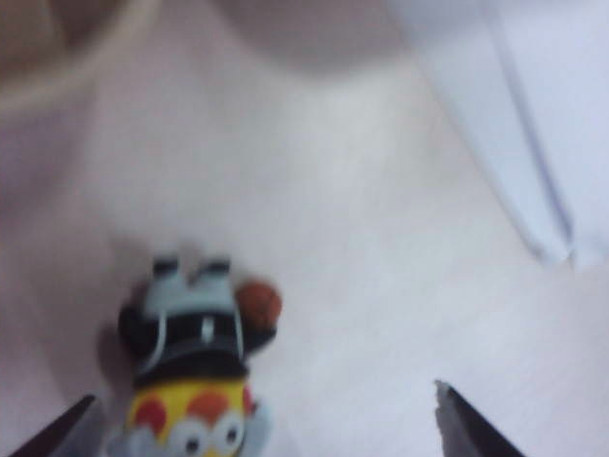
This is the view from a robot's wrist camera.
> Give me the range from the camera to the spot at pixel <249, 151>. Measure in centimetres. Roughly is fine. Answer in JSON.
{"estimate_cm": 15}
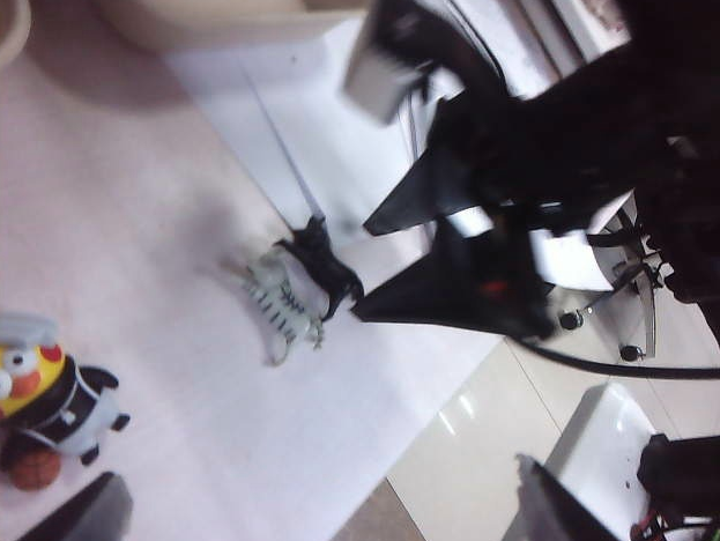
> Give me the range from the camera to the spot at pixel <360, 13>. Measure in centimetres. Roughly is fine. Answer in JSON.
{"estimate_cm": 33}
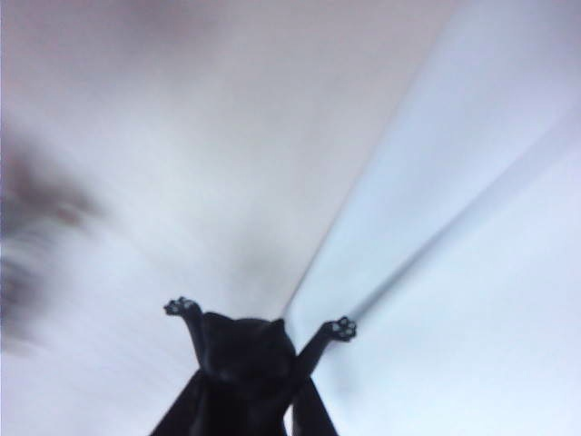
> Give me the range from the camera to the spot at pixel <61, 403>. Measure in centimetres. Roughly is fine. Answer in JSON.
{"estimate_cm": 15}
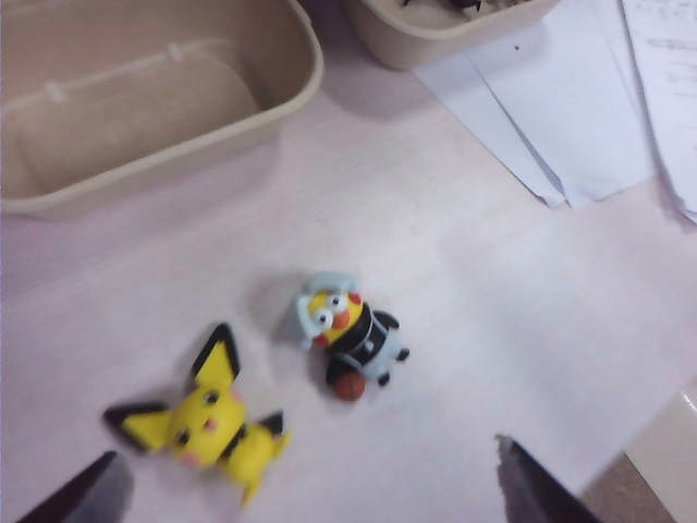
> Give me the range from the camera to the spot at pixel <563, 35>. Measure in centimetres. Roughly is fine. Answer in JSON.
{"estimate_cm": 38}
